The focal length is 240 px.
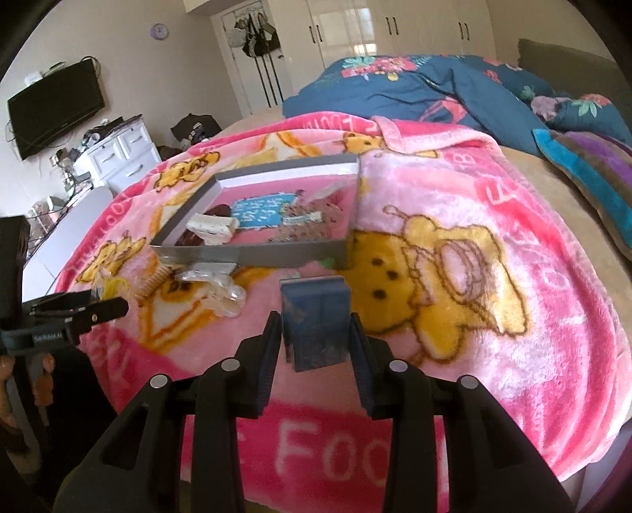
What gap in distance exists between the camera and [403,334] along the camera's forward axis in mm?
182

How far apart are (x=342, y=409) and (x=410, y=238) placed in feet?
0.631

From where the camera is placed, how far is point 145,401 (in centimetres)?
4.9

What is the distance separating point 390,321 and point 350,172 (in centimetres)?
29.1

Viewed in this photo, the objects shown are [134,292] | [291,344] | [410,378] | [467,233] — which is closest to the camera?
[410,378]

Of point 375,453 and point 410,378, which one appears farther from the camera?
point 375,453

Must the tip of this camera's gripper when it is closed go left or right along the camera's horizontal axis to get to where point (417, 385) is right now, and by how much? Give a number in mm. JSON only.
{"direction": "right", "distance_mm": 30}

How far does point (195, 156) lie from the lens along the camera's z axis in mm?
702

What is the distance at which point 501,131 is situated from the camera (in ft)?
1.300

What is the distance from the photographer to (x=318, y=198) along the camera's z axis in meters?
0.314

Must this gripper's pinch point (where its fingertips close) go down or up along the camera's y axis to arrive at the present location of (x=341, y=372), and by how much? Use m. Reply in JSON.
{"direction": "down", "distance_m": 0.050}

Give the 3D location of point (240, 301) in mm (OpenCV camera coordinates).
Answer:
(-73, 42, 231)

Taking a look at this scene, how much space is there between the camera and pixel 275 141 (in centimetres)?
60.3

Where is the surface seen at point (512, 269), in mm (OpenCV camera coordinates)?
(203, 11, 188)

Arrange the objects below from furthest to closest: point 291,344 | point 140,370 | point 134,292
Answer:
point 134,292 > point 140,370 > point 291,344

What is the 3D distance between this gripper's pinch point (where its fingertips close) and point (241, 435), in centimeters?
11.7

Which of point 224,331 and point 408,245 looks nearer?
point 224,331

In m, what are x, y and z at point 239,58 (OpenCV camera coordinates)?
(-1.020, -2.770, 2.358)

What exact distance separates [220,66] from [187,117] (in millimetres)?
1279

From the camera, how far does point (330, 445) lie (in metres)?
0.134

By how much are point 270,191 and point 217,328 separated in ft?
0.886

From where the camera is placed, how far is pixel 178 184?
57.7 cm

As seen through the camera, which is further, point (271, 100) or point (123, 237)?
point (271, 100)

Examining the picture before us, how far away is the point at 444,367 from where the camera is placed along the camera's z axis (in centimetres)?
15.0

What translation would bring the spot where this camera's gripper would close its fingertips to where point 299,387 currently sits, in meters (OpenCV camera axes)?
(-0.013, 0.062, 0.039)

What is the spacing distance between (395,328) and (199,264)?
9.69 inches

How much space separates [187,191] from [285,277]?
43.7cm
